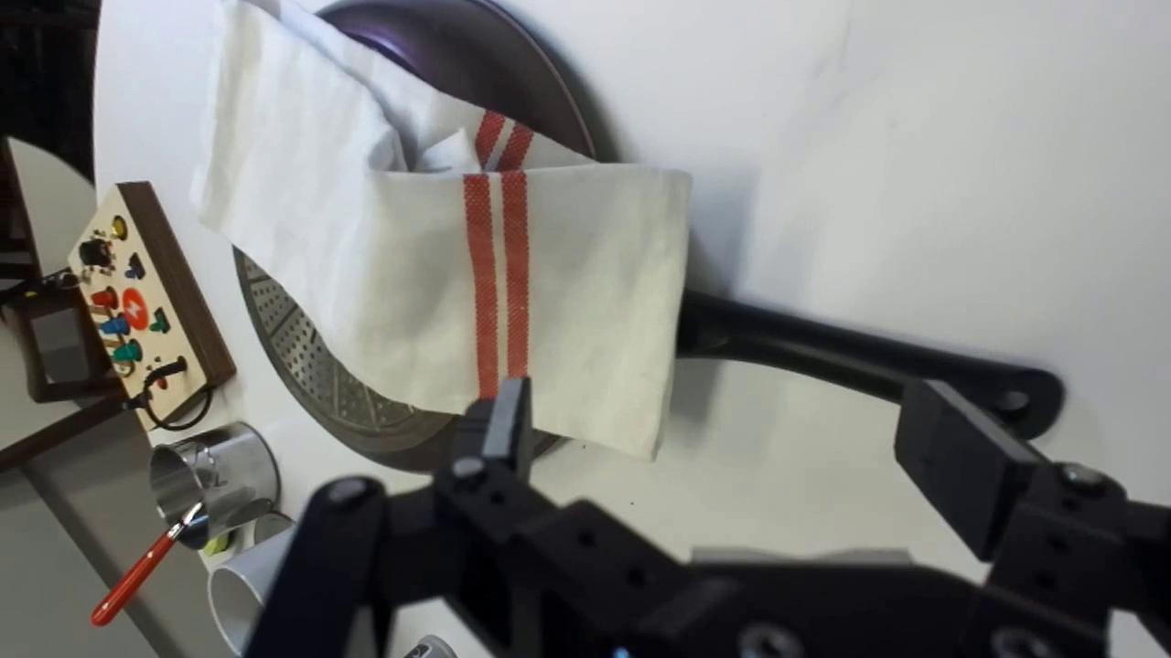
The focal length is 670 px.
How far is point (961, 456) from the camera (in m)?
0.136
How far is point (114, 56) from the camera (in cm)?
59.4
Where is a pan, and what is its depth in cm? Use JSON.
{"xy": [485, 68], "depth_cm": 35.3}
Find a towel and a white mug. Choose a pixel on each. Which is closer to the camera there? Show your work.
Towel: pixel (590, 292), depth ≈ 30.7 cm
White mug: pixel (255, 575), depth ≈ 47.2 cm
Comparison: 30.7 < 47.2
Closer to the camera: towel
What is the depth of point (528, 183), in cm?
26.5
